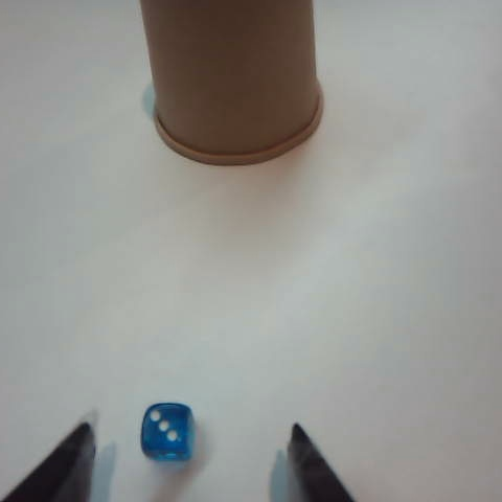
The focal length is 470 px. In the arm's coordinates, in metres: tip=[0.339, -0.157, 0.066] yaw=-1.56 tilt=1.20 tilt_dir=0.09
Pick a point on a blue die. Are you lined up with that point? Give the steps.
Blue die: pixel (166, 438)
Spot straight below the gripper: (219, 483)
Gap right in the image ≈ -0.011 m
Gap up in the image ≈ 0.007 m
Image right, in the arm's axes = (cos(yaw), sin(yaw)) = (cos(-1.56), sin(-1.56)) = (0.011, -1.000)
Image up, in the arm's axes = (-sin(yaw), cos(yaw)) = (1.000, 0.011)
Move = gap right × image right + gap up × image up = -0.011 × (0.011, -1.000) + 0.007 × (1.000, 0.011) = (0.007, 0.011) m
Goal = tip + move = (0.339, -0.157) + (0.007, 0.011) = (0.346, -0.146) m
Distance to move = √(0.007² + 0.011²) = 0.013 m
Lined up (within 0.02 m)? 0.013 < 0.02, so yes
